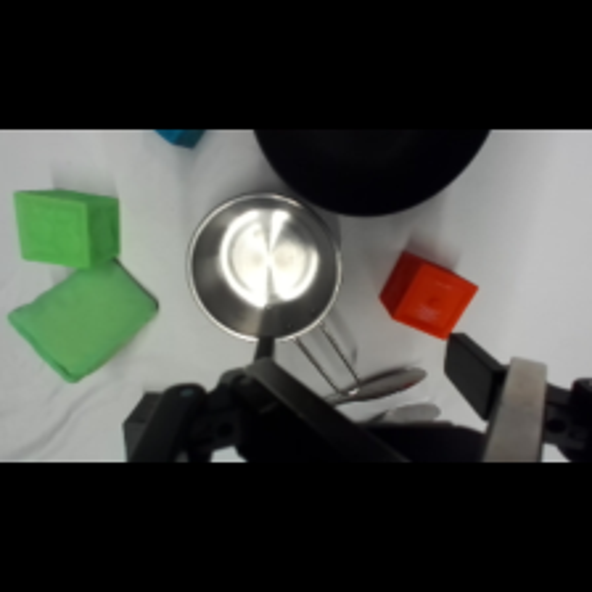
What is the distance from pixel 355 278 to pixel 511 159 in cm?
17.2

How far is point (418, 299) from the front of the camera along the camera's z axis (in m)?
0.27

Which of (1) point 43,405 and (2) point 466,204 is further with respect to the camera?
(1) point 43,405

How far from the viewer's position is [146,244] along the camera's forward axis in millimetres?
313

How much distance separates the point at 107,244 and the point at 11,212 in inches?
4.12

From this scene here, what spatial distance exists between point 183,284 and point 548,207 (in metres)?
0.36

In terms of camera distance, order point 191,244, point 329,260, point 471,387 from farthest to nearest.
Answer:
point 329,260 > point 191,244 > point 471,387

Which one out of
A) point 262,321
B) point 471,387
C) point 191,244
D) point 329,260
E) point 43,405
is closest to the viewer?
point 471,387

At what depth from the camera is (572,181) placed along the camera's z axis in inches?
11.37

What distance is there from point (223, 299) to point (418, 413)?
246 mm

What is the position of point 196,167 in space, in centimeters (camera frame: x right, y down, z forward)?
(-9.1, -12.0, 29.0)

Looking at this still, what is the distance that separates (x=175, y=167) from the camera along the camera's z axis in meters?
0.29

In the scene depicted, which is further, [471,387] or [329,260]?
[329,260]

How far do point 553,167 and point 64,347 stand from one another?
46.3 centimetres

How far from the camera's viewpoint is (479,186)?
0.29m

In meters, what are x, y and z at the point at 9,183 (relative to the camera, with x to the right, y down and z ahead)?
(-0.267, -0.108, 0.296)

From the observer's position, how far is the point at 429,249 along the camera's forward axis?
12.15 inches

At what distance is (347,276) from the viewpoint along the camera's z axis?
319 mm

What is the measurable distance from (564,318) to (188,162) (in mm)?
401

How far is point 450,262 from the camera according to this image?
1.023ft

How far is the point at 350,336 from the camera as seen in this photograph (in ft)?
1.11

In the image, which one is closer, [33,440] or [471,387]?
[471,387]

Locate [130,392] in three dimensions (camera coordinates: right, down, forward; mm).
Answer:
(-191, 106, 366)
